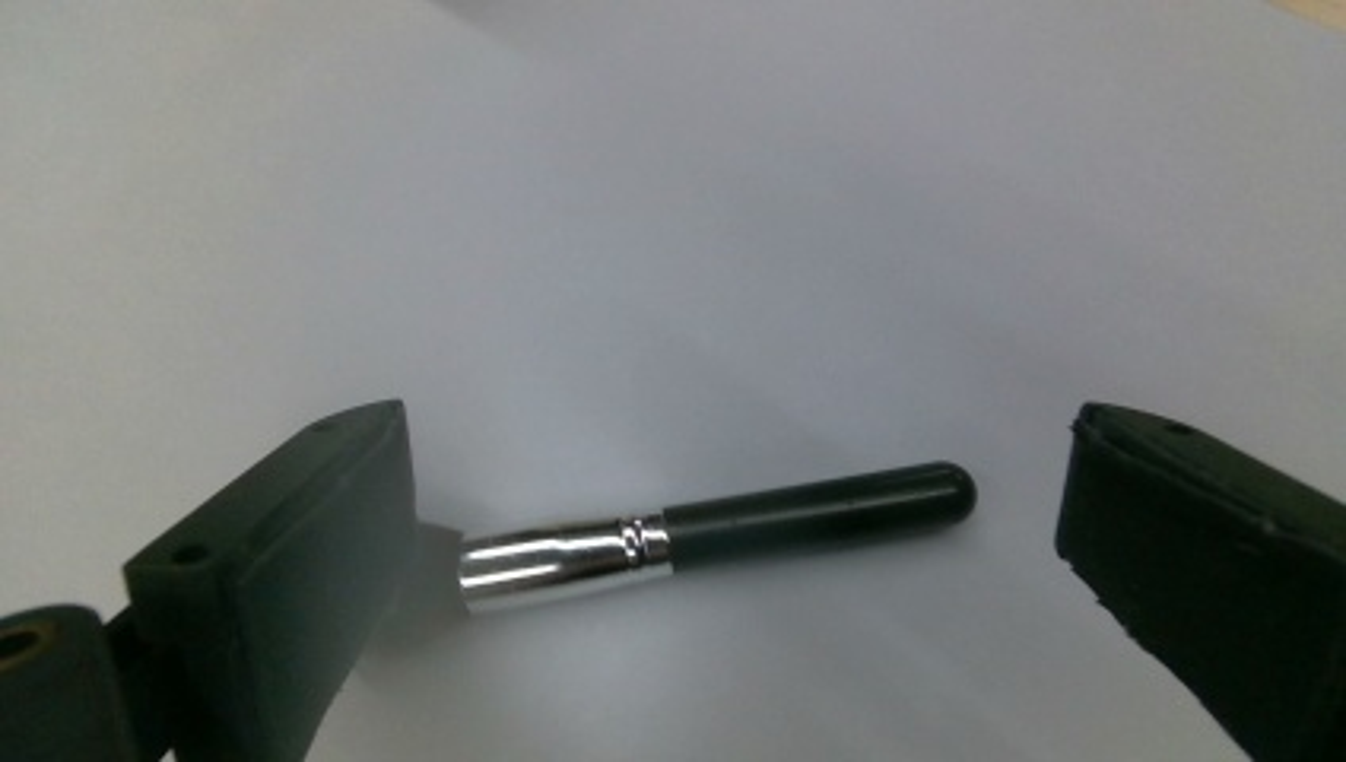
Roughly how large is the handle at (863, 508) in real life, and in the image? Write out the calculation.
Actual size ≈ 7.6 cm
Opposite edges: (671, 541), (971, 490)
Apparent size = √((971 - 671)² + (541 - 490)²) = 304 px
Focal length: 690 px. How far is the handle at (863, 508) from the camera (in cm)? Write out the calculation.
Distance = focal length · actual size / apparent size = 690 · 7.6 / 304 = 17.2 cm
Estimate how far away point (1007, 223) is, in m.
0.221
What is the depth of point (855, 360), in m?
0.204
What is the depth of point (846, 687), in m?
0.167
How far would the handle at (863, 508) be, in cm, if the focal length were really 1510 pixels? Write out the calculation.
Distance = focal length · actual size / apparent size = 1510 · 7.6 / 304 = 37.8 cm
